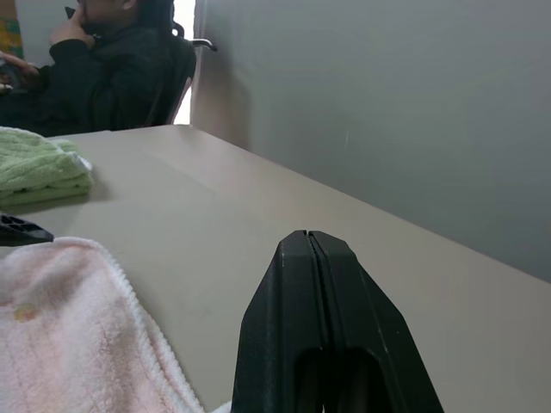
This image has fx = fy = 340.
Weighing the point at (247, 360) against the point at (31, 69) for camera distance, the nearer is the point at (247, 360).
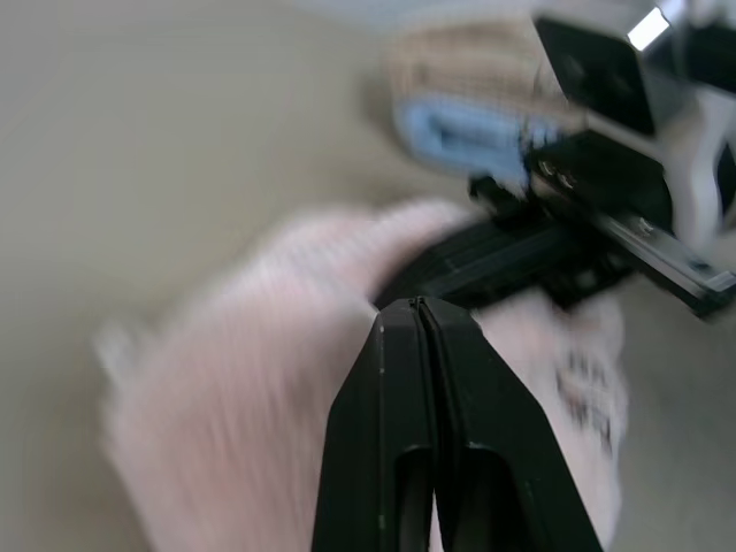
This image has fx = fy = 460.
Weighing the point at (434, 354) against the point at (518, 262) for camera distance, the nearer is the point at (434, 354).
